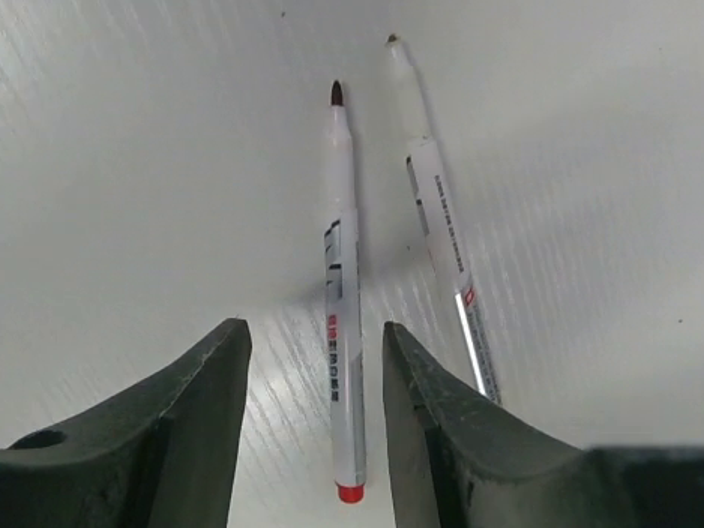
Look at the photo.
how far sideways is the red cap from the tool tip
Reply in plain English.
Just about 2mm right.
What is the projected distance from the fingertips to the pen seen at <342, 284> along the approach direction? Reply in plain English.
The pen seen at <342, 284>: 29mm.
